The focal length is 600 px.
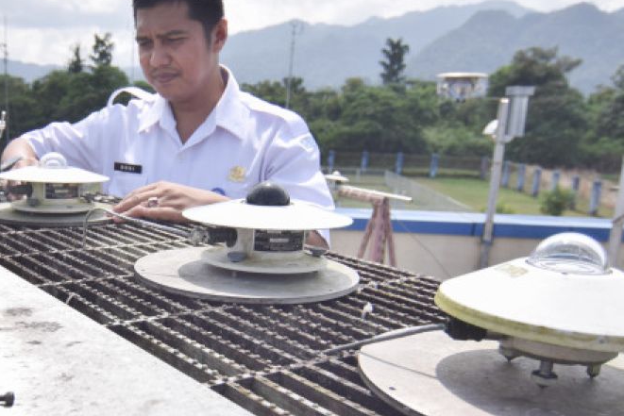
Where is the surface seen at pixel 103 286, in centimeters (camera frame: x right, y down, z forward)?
(-66, 25, 182)

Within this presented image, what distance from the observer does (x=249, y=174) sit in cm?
353

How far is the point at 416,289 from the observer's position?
2046mm

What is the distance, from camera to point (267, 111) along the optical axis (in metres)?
3.67

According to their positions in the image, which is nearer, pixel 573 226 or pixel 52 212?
pixel 52 212

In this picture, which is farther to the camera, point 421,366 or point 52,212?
point 52,212

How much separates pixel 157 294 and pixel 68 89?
43695 mm

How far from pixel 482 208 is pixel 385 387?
93.4ft

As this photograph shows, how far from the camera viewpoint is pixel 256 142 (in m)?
3.61

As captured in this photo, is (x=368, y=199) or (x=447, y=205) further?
(x=447, y=205)

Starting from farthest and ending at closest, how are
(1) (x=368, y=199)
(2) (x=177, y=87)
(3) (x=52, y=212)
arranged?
1. (1) (x=368, y=199)
2. (2) (x=177, y=87)
3. (3) (x=52, y=212)

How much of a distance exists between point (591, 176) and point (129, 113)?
45.8m

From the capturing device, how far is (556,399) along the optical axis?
1.23m

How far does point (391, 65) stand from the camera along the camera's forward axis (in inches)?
2959

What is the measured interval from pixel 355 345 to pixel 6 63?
45.3 ft

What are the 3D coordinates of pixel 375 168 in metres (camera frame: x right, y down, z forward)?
(4.57, -2.94, 46.88)

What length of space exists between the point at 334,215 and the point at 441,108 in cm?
5819

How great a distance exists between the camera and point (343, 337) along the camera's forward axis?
154cm

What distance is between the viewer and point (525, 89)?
1121 centimetres

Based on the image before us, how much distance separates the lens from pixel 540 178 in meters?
41.2

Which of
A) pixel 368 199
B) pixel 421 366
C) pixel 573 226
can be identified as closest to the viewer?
pixel 421 366

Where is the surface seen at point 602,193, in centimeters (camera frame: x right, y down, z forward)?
(1631, -73, 3761)

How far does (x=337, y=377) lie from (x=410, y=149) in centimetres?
5024
